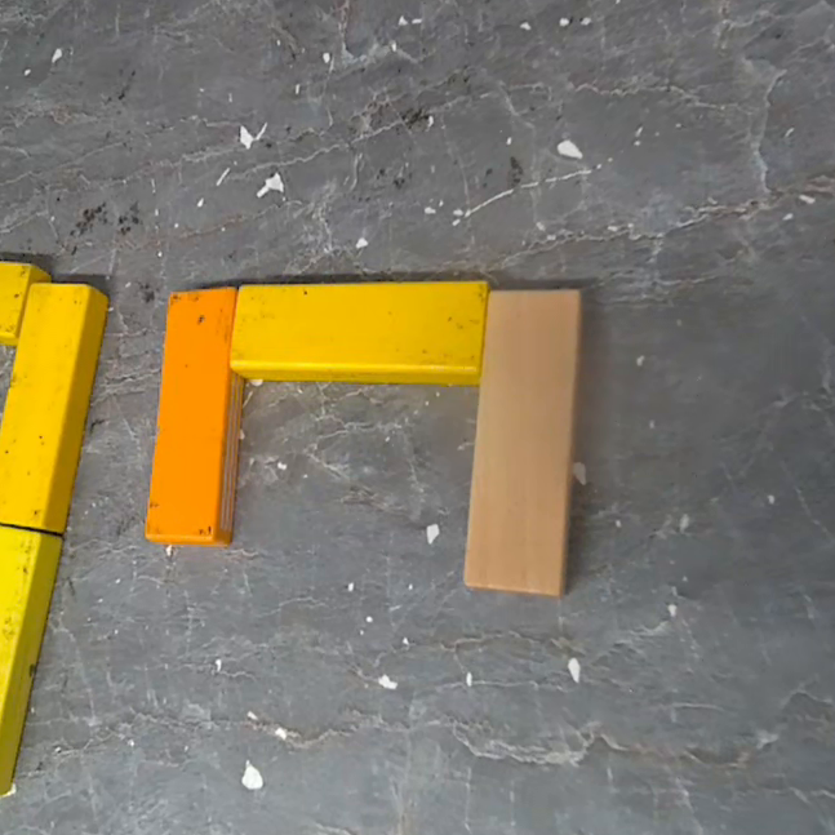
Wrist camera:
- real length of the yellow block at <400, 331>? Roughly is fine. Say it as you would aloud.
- Four inches.
